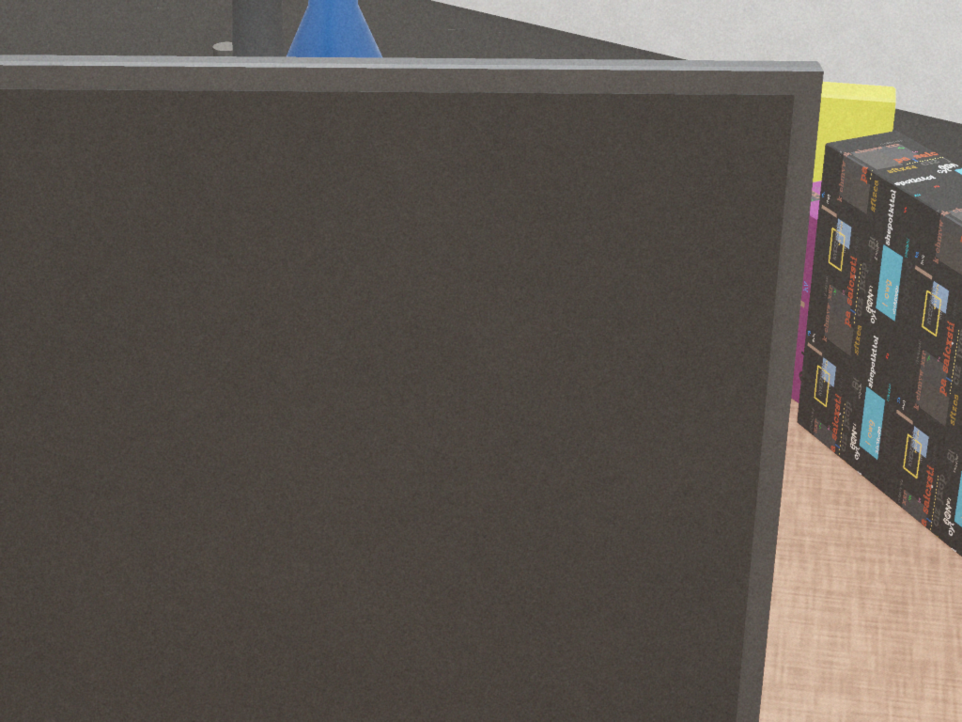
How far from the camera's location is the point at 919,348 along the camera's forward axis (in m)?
1.165

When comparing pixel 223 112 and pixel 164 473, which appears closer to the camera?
pixel 223 112

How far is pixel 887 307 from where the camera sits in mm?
1186

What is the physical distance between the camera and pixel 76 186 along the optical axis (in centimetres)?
66.5

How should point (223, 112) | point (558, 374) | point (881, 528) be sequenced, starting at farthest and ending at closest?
point (881, 528) > point (558, 374) > point (223, 112)

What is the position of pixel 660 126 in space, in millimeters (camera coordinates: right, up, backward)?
(59, 77, -659)

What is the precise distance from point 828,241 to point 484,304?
1.915ft

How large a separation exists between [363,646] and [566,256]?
0.177 meters

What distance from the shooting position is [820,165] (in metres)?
2.849

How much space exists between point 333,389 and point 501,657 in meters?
0.130

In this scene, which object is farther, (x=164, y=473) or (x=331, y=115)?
(x=164, y=473)

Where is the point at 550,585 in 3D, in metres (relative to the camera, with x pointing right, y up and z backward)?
(0.026, -0.083, -0.743)

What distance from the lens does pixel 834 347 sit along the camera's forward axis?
124.6 centimetres

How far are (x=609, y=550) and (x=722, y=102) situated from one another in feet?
0.580

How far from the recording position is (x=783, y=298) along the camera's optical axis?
0.690 meters

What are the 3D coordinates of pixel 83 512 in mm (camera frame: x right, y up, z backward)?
(-143, -55, -725)

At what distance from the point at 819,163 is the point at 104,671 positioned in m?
2.216

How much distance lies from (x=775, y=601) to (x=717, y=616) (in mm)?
384

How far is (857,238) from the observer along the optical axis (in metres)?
1.201

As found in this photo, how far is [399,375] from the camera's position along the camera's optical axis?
2.299ft

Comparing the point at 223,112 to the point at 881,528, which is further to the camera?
the point at 881,528

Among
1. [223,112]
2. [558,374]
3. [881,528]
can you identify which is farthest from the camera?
[881,528]

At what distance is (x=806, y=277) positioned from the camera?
4.223 feet
